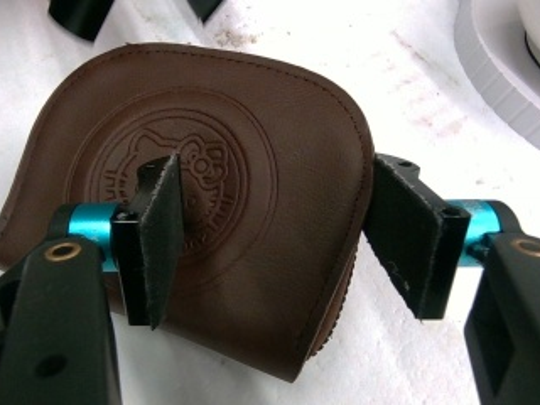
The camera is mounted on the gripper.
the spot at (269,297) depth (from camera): 8.8 centimetres
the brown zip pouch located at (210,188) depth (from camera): 9.7 centimetres
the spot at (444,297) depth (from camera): 7.9 centimetres
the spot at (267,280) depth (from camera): 8.9 centimetres
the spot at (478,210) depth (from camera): 8.3 centimetres
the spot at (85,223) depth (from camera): 7.5 centimetres
